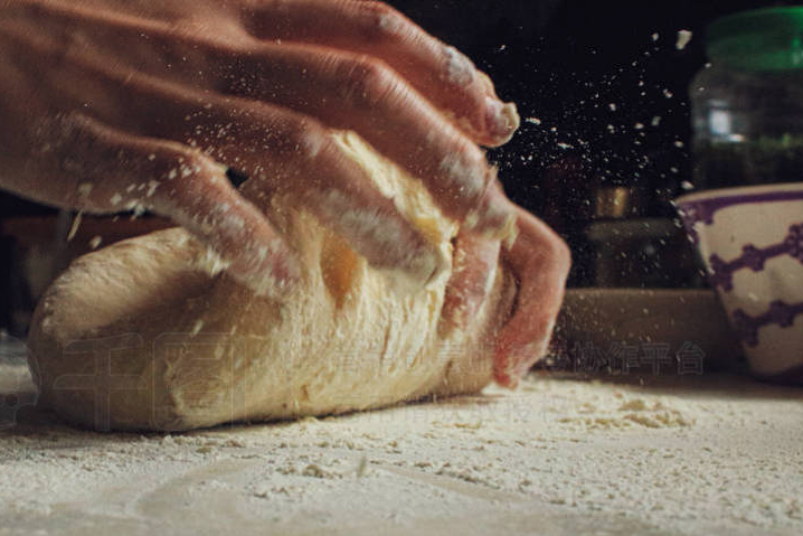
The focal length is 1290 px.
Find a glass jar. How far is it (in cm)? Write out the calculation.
Location: (753, 97)
Edge pixels: (733, 185), (775, 8)
Size in the image = √((775 - 733)² + (185 - 8)²) = 182 px
Real size ≈ 8.4 cm
Distance = focal length · real size / size in the image = 1290 · 8.4 / 182 = 59.5 cm
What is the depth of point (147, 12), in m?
0.345
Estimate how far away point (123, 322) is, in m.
0.405
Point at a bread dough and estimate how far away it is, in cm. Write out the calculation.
Location: (247, 339)
Edge pixels: (31, 353), (512, 301)
Size in the image = √((512 - 31)² + (353 - 301)²) = 484 px
Real size ≈ 15.5 cm
Distance = focal length · real size / size in the image = 1290 · 15.5 / 484 = 41.3 cm
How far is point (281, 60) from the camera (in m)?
0.339
